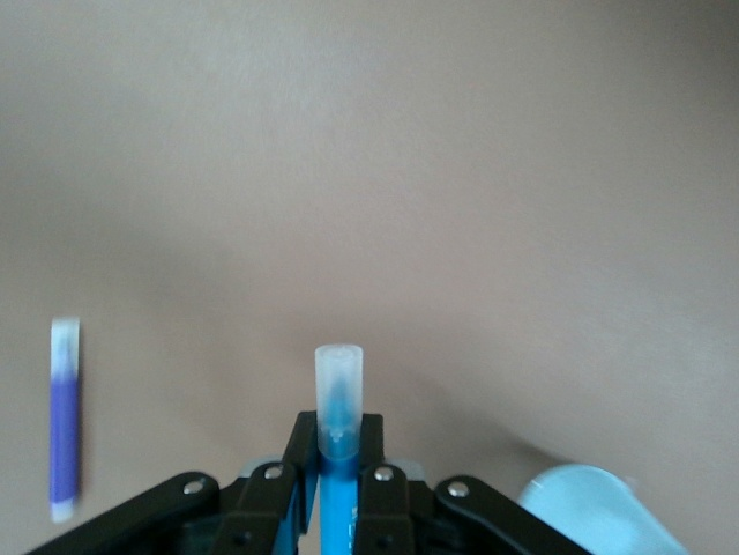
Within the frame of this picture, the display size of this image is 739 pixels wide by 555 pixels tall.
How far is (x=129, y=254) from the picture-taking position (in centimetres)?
29.1

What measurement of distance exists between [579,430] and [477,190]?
17.4 cm

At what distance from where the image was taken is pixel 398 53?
27.5cm

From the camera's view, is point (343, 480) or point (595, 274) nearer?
point (343, 480)

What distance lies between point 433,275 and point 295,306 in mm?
92

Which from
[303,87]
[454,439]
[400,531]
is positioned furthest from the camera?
[454,439]

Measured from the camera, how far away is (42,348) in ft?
0.980

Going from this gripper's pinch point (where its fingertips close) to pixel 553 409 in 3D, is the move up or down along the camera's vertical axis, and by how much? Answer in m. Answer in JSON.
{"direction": "down", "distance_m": 0.027}

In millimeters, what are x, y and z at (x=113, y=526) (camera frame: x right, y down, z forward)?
(-57, 54, 97)

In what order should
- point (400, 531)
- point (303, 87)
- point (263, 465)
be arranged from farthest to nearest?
point (303, 87) → point (263, 465) → point (400, 531)

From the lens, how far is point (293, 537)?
0.117 meters

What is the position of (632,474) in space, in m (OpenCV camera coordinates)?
(0.176, 0.132, 0.300)

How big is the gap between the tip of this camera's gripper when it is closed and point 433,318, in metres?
0.142

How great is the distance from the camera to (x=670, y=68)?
0.895 ft

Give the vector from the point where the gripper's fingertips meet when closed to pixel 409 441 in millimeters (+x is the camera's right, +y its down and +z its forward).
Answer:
(36, 49, 137)

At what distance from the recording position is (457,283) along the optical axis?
0.289 m

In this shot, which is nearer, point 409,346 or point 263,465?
point 263,465

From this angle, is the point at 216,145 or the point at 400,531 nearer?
the point at 400,531

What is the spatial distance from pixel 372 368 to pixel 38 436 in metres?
0.236

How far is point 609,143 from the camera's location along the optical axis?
0.913 ft

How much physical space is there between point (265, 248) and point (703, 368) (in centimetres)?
29.9

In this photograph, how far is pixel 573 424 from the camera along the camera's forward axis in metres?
0.297

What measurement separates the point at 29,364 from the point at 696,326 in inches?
17.55

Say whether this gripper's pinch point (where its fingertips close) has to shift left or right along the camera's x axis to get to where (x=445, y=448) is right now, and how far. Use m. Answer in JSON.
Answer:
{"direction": "right", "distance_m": 0.060}

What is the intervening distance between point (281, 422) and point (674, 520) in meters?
0.277

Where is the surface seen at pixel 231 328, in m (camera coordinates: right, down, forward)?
(-0.093, 0.033, 0.295)

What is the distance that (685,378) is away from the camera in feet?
0.961
